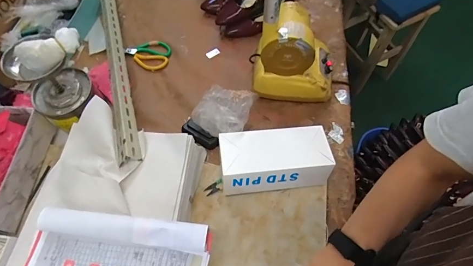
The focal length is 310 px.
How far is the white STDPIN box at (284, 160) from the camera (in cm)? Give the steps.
Opposite edges: (221, 166), (333, 155)
True span: about 25.6 cm
Span in the image = sqrt((333 - 221)^2 + (166 - 155)^2) = 113 px
Depth = focal length * true span / span in the image = 310 * 25.6 / 113 = 70.2 cm
